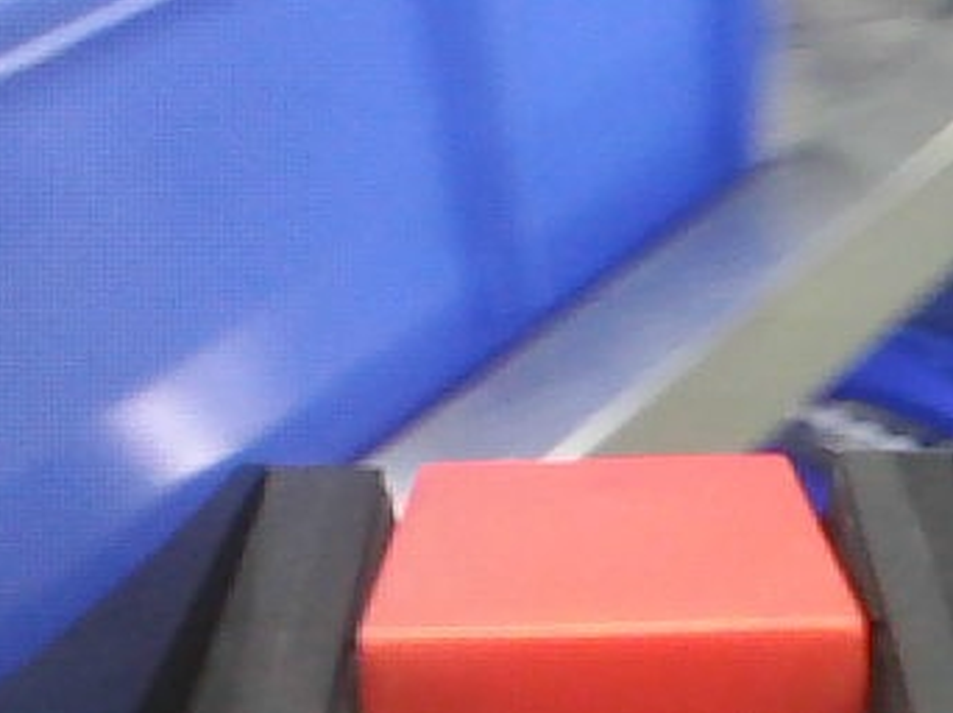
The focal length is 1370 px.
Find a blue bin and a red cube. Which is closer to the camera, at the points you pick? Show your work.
Blue bin: at (171, 126), depth ≈ 26.6 cm
Red cube: at (611, 711), depth ≈ 9.0 cm
Comparison: 9.0 < 26.6
Answer: red cube
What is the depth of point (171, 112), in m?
0.27
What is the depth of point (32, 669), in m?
0.08
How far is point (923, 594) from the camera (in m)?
0.09
